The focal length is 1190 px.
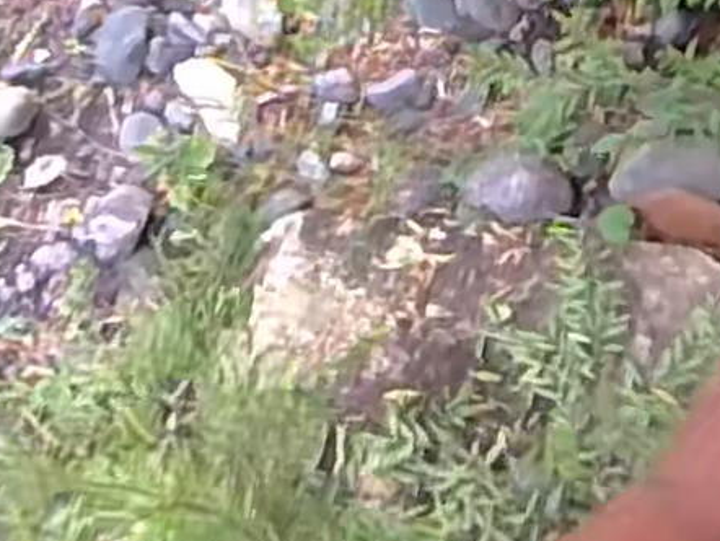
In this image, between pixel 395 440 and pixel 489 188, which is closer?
pixel 395 440

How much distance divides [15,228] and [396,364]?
28.3cm

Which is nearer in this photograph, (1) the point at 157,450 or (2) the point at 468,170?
(1) the point at 157,450

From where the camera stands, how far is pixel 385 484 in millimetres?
683

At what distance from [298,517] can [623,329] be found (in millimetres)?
212

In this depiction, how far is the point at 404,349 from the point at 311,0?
0.284 m

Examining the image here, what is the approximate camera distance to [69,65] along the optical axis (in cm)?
90.1

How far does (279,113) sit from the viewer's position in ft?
2.789

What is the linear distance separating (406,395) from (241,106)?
262 millimetres

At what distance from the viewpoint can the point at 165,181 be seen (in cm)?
81.4

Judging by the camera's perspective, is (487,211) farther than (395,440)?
Yes

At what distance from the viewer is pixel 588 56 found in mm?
784

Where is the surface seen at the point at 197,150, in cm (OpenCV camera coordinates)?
(-10.9, -8.2, 81.6)

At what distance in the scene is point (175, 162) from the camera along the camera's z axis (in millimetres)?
815

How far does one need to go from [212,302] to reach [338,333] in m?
0.079

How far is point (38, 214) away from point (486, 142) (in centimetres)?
30.6

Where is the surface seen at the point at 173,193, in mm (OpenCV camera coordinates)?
(-124, -53, 813)

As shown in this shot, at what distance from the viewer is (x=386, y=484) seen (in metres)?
0.683

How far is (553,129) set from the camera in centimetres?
75.7

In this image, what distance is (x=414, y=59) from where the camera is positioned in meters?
0.830

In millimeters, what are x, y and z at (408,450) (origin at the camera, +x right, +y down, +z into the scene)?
(28, 100, 689)
